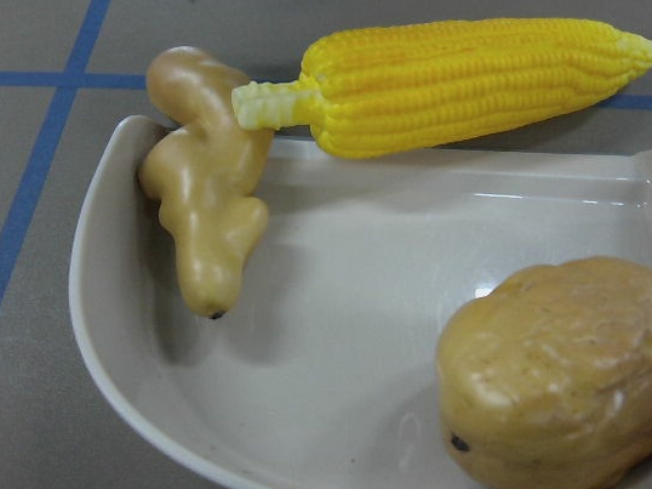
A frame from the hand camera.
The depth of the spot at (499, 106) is 23.0cm.
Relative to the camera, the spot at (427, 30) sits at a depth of 22.6cm.
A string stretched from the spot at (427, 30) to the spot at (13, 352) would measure 19.9cm.
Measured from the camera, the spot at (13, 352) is 20.7cm away.
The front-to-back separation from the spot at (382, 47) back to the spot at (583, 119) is 5.5cm.
